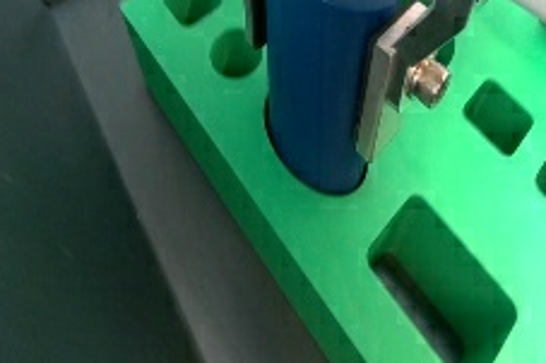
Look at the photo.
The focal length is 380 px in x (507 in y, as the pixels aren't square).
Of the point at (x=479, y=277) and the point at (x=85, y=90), the point at (x=85, y=90) is lower.
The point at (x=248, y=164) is 1.9 inches above the work surface.
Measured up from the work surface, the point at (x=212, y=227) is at 0.0 inches.
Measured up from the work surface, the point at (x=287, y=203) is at 1.9 inches.
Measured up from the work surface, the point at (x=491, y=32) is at 1.9 inches.
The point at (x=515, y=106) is 1.8 inches above the work surface.
